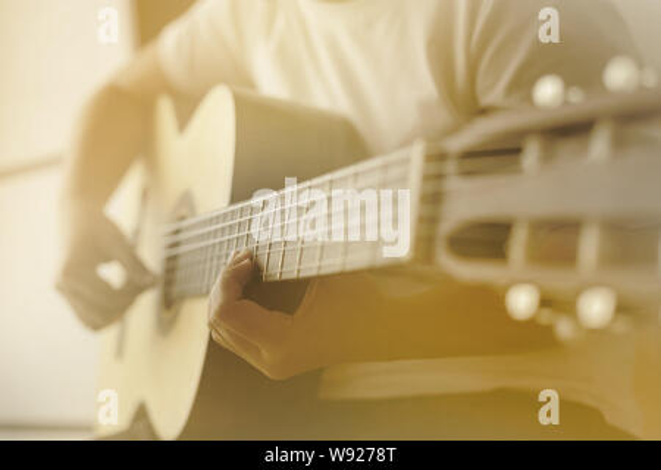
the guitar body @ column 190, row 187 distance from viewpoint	106.4 centimeters.
